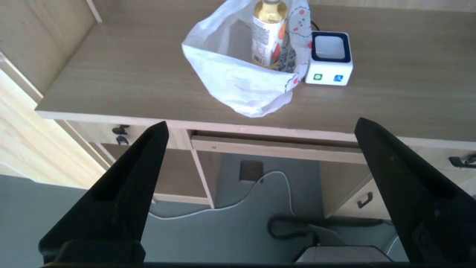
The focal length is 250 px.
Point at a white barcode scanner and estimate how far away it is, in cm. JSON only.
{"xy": [331, 65], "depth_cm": 52.2}
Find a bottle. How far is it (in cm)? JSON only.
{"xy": [270, 16], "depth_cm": 48.0}
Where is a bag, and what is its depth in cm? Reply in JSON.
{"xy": [251, 88], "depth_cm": 46.8}
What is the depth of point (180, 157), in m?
1.136
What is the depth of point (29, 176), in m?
1.076
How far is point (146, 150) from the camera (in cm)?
10.2
